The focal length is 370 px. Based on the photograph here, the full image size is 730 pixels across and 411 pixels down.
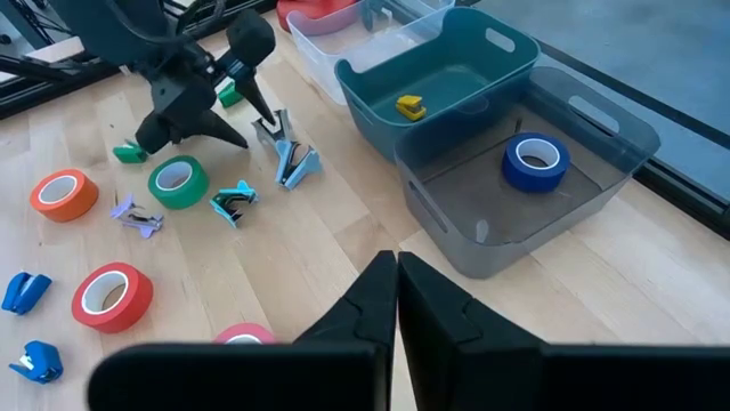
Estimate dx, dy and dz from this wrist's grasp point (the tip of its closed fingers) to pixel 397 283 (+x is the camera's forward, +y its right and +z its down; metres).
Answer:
(-0.025, -0.003, 0.000)

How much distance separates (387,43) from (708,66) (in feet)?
6.343

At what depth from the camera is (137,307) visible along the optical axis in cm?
34.7

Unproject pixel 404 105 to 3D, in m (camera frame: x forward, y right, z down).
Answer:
(0.459, 0.049, -0.121)

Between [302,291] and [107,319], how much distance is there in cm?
17.6

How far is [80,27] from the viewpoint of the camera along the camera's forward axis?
11.15 inches

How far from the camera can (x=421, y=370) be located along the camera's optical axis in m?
0.078

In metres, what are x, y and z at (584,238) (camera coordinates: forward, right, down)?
(0.349, 0.209, 0.033)

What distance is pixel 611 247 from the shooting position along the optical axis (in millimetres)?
341

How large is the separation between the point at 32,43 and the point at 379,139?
1.943 meters

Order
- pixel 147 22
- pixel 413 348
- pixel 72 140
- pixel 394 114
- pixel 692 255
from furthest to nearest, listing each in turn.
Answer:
pixel 72 140 > pixel 394 114 > pixel 692 255 > pixel 147 22 > pixel 413 348

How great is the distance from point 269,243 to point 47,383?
0.225m

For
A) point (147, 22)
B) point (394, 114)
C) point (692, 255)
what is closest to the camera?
point (147, 22)

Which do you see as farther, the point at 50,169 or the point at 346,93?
the point at 50,169

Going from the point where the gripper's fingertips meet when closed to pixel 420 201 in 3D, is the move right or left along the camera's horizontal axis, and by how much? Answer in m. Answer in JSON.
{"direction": "right", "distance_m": 0.041}

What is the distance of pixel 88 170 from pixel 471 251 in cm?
49.3

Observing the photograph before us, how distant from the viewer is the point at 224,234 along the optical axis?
15.70 inches

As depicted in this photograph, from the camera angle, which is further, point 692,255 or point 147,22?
point 692,255

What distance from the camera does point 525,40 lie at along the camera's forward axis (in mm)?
414

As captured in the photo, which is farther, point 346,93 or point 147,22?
point 346,93

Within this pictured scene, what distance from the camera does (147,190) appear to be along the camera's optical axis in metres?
0.450

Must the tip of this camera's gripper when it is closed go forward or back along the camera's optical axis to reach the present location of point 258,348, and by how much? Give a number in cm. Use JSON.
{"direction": "back", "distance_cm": 7.5}

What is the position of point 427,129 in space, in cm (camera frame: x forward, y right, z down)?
(36.3, 6.1, -7.2)

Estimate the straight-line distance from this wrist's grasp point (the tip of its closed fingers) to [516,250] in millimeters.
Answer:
232

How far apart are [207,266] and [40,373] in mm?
156

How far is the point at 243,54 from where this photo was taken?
0.384 meters

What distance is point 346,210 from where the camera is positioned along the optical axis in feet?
1.308
